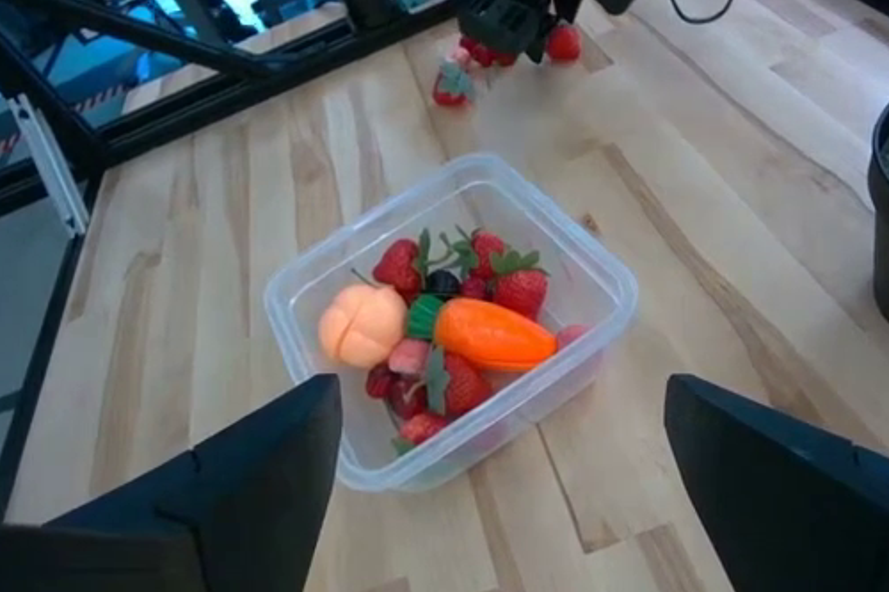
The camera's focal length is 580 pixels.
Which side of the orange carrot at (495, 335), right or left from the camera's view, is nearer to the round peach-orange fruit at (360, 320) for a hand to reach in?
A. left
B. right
A. left

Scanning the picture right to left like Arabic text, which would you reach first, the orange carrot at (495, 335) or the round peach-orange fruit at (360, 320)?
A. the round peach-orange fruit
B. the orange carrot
B. the orange carrot

